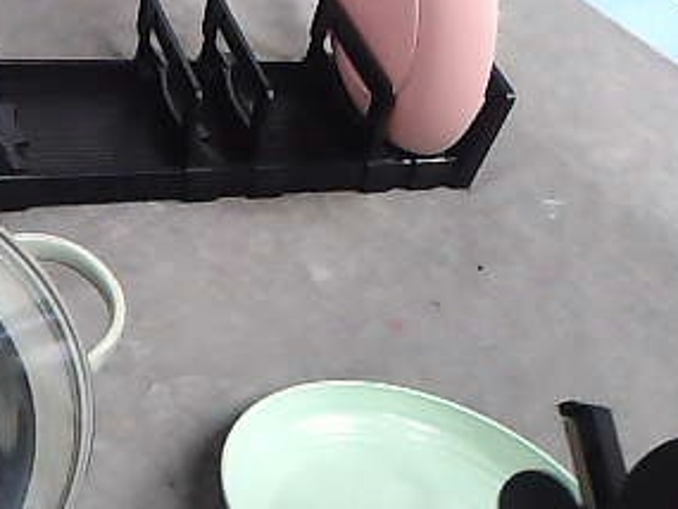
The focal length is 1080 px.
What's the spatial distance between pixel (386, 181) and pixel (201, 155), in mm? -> about 136 mm
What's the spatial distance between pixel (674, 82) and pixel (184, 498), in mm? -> about 639 mm
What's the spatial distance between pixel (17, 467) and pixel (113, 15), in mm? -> about 476 mm
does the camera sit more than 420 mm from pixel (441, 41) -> yes
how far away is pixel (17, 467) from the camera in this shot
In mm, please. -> about 386 mm
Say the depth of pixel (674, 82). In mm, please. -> about 969 mm
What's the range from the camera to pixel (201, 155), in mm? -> about 662 mm
